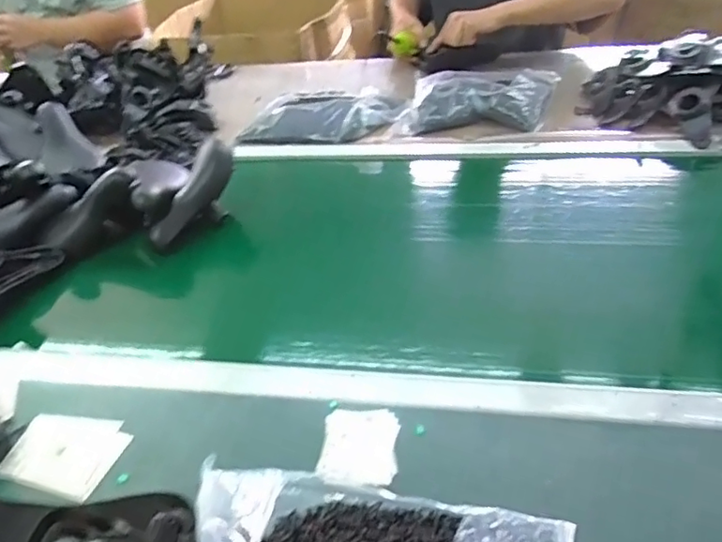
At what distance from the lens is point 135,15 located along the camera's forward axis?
154.5cm

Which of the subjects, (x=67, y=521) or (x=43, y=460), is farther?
(x=43, y=460)

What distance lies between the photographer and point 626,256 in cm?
112.4

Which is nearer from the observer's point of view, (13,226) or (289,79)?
(13,226)

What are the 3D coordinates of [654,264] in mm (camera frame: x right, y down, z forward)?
(554, -11, 1068)

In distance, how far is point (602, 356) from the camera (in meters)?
1.163

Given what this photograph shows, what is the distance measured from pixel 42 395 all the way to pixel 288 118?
62.8 cm

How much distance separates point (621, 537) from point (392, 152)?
705mm

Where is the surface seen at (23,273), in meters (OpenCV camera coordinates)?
(-0.429, 0.003, 0.722)

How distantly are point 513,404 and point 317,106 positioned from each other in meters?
0.695

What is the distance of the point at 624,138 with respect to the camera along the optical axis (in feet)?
3.111

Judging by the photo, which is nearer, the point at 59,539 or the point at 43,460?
the point at 59,539

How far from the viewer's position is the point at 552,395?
0.535 meters

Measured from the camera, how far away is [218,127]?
110.6cm

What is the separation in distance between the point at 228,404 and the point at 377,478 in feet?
0.565

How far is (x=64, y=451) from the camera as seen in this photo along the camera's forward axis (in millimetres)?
536

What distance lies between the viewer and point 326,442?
519 mm

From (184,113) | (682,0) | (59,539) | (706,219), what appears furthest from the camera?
(682,0)

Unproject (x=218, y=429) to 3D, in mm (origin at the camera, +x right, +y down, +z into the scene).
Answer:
(-136, 151, 543)

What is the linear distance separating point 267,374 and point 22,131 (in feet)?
2.613

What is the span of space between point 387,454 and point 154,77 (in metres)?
0.956

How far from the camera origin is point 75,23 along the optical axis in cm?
149.4

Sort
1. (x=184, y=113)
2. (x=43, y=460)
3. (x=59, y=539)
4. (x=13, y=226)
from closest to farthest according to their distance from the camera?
(x=59, y=539), (x=43, y=460), (x=13, y=226), (x=184, y=113)
